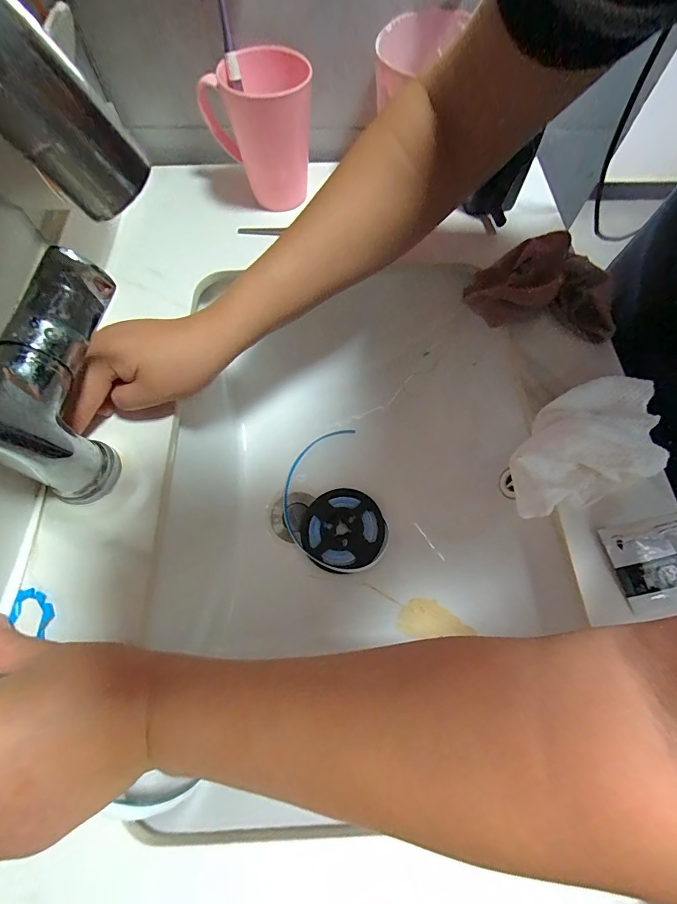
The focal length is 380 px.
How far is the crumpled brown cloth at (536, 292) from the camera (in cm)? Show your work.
Endpoints: (463, 289), (611, 289)
Real size ≈ 13.8 cm
Apparent size = 611 − 463 = 148 px
Distance = focal length × real size / apparent size = 380 × 13.8 / 148 = 35.4 cm
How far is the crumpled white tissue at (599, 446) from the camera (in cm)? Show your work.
Endpoints: (509, 460), (656, 425)
Real size ≈ 11.9 cm
Apparent size = √((656 − 509)² + (460 − 425)²) = 151 px
Distance = focal length × real size / apparent size = 380 × 11.9 / 151 = 29.9 cm
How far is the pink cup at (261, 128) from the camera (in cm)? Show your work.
Endpoints: (273, 44), (273, 212)
Real size ≈ 17.2 cm
Apparent size = 212 − 44 = 168 px
Distance = focal length × real size / apparent size = 380 × 17.2 / 168 = 38.9 cm
